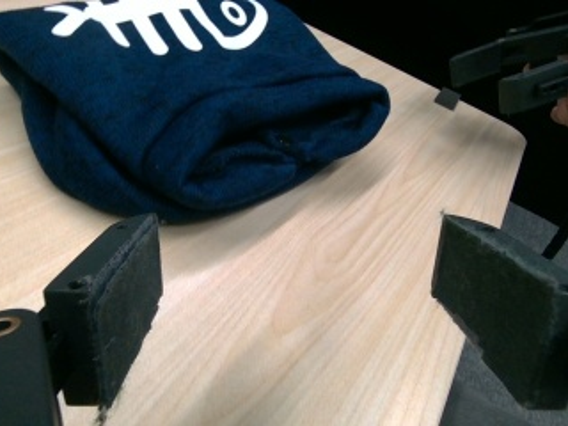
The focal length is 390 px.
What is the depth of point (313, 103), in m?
0.218
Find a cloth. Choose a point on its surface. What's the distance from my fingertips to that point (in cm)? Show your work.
Where the fingertips would meet: pixel (297, 238), depth ≈ 11.4 cm
Cloth: pixel (192, 102), depth ≈ 18.5 cm
Forward = object depth - fingertip depth = 18.5 - 11.4 = 7.1 cm
Right of the fingertips ≈ -4.4 cm
Down from the fingertips ≈ -6.1 cm
Straight-line distance = √(forward² + right² + down²) = √(7.1² + (-4.4)² + (-6.1)²) = 10.3 cm
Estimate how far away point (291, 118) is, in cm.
21.6
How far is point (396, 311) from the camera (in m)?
0.181
